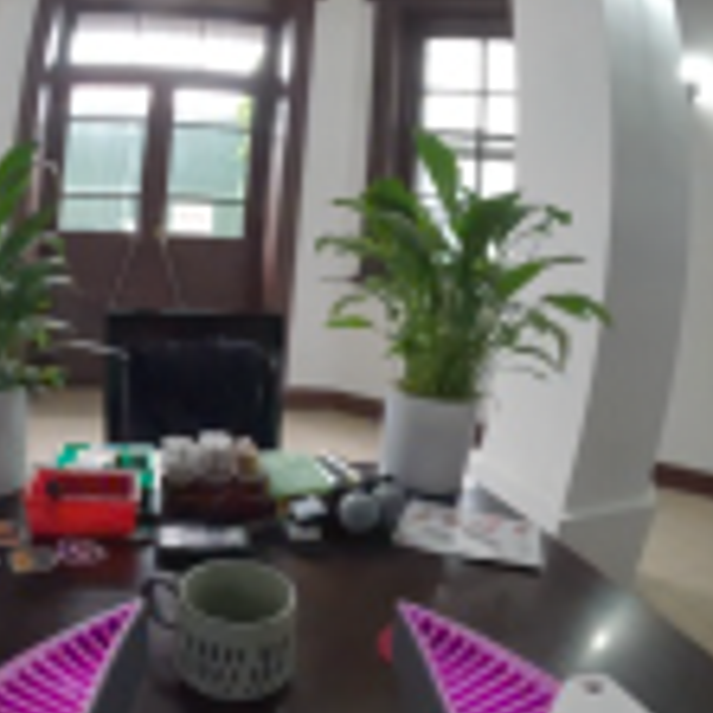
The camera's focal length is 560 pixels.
Q: Where in the image can you see the small green cup?
A: (228,632)
Q: Which object, the point at (311,157) or the point at (632,253), has more distance to the camera?
A: the point at (311,157)
